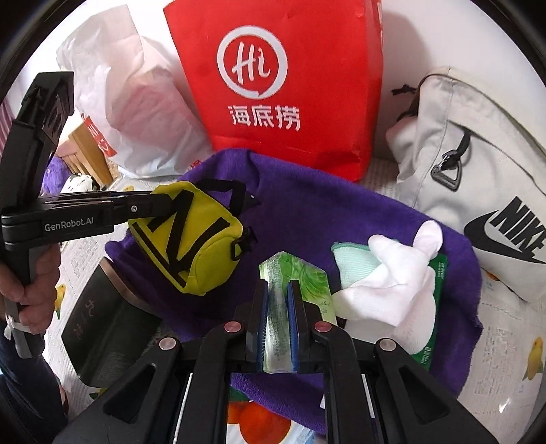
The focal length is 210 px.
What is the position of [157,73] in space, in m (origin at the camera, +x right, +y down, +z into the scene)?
(-0.195, -0.257, 0.225)

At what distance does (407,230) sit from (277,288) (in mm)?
154

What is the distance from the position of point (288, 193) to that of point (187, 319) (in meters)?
0.176

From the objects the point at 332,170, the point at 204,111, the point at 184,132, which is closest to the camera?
the point at 332,170

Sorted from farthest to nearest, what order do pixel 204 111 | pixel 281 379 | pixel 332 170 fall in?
pixel 204 111, pixel 332 170, pixel 281 379

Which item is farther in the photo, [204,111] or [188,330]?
[204,111]

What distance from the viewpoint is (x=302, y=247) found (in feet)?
0.683

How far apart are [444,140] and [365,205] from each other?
0.114 meters

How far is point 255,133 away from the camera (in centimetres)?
23.6

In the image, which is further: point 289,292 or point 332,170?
point 332,170

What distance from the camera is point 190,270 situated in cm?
13.9

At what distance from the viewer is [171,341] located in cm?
6.3

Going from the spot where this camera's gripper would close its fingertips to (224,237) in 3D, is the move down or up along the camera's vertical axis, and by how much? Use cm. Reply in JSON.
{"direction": "up", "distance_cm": 3.3}

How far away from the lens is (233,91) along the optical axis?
0.637ft

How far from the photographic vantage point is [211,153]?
1.064 feet

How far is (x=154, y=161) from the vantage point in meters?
0.278

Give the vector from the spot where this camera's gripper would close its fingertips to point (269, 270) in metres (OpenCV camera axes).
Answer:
(-0.006, -0.013, 0.000)

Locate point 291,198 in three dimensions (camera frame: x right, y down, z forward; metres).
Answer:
(0.016, -0.039, 0.244)

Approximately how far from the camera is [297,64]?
0.462 ft

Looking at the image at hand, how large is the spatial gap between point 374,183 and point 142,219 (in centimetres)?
27.3

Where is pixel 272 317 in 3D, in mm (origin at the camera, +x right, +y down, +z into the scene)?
(-3, 47, 108)

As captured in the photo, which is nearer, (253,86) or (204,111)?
(253,86)

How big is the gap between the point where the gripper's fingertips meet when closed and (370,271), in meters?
0.079

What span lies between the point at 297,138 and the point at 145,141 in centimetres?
22.1

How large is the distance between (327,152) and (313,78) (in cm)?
8.2

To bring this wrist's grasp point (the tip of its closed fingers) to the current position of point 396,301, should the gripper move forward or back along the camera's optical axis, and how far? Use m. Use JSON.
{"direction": "back", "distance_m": 0.024}

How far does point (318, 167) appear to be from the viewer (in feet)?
0.752
